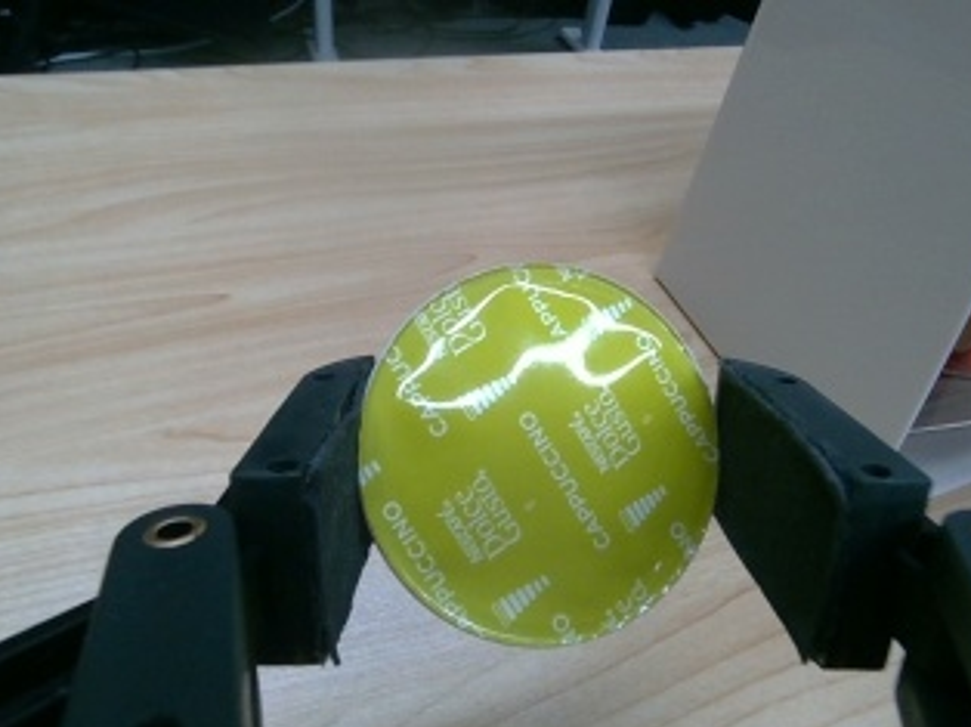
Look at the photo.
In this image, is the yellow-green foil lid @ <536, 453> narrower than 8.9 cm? Yes.
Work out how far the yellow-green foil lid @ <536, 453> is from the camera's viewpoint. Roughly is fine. 3 in.
